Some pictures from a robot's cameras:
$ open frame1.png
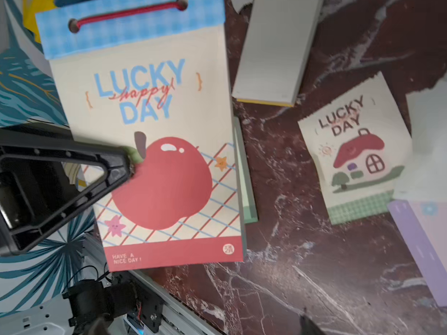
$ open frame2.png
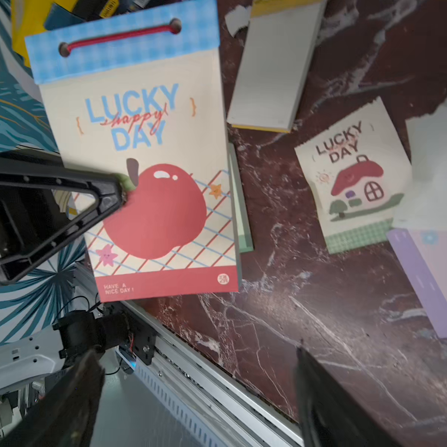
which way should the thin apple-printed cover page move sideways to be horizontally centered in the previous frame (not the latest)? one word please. right
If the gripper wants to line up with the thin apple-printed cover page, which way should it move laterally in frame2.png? left
